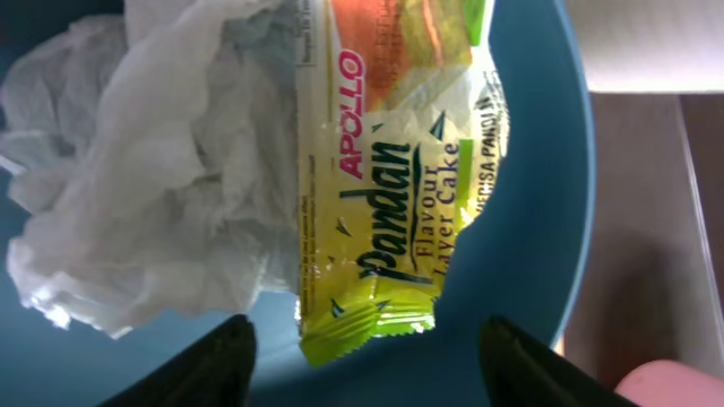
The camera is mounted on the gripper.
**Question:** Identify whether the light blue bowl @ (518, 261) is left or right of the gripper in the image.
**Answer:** right

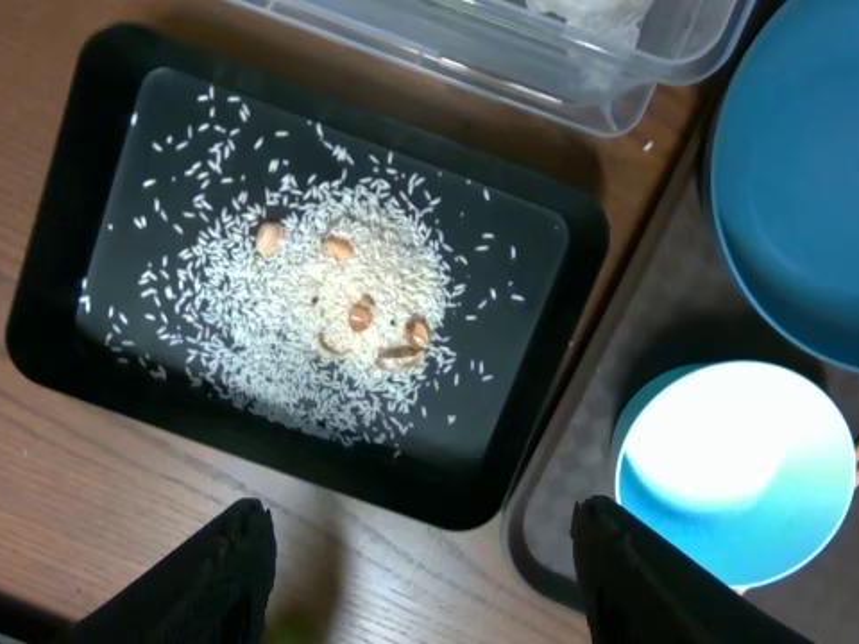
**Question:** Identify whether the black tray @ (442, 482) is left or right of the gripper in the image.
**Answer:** right

